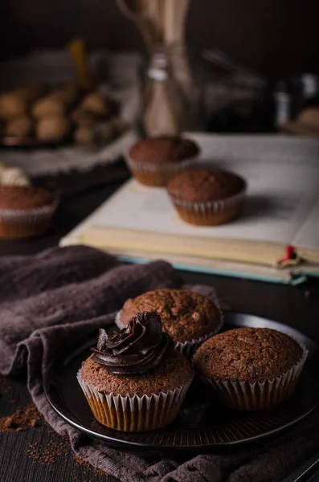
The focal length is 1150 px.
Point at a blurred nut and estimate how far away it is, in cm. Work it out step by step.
Position in the image: (52, 128)
Opposite edges: (36, 132), (69, 124)
Size in pixels = √((69 - 36)² + (132 - 124)²) = 34 px
Physical size ≈ 4.0 cm
Distance from the camera = focal length · physical size / size in pixels = 1150 · 4.0 / 34 = 135.3 cm
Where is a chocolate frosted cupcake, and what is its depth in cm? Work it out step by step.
Position in the image: (136, 377)
Opposite edges: (119, 430), (155, 313)
Size in pixels = √((155 - 119)² + (430 - 313)²) = 122 px
Physical size ≈ 7.5 cm
Distance from the camera = focal length · physical size / size in pixels = 1150 · 7.5 / 122 = 70.7 cm
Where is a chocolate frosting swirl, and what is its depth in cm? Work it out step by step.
Position in the image: (134, 346)
Opposite edges: (94, 360), (168, 335)
Size in pixels = √((168 - 94)² + (360 - 335)²) = 78 px
Physical size ≈ 4.8 cm
Distance from the camera = focal length · physical size / size in pixels = 1150 · 4.8 / 78 = 70.8 cm
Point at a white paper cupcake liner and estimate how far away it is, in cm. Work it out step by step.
Position in the image: (133, 407)
Opposite edges: (89, 405), (178, 410)
Size in pixels = √((178 - 89)² + (410 - 405)²) = 89 px
Physical size ≈ 5.5 cm
Distance from the camera = focal length · physical size / size in pixels = 1150 · 5.5 / 89 = 71.1 cm
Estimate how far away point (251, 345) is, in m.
0.734
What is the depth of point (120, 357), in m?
0.704
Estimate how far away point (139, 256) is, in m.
1.007
